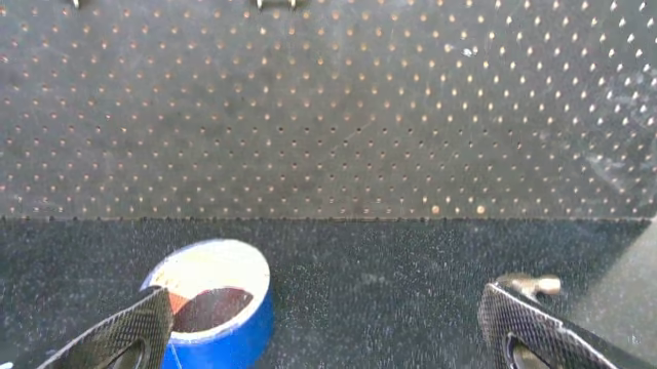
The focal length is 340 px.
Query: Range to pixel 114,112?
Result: Approximately 32.1 cm
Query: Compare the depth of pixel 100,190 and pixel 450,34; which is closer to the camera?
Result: Pixel 450,34
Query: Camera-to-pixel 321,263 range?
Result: Approximately 31.6 cm
